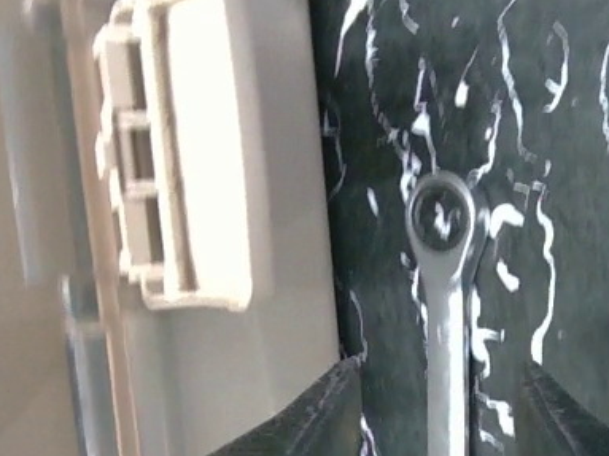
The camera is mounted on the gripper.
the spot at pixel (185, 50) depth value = 0.20 metres
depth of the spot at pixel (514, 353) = 0.24 metres
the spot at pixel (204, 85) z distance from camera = 0.20 metres
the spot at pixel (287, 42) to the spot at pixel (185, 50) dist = 0.09 metres
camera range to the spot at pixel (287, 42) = 0.28 metres
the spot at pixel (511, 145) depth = 0.24 metres
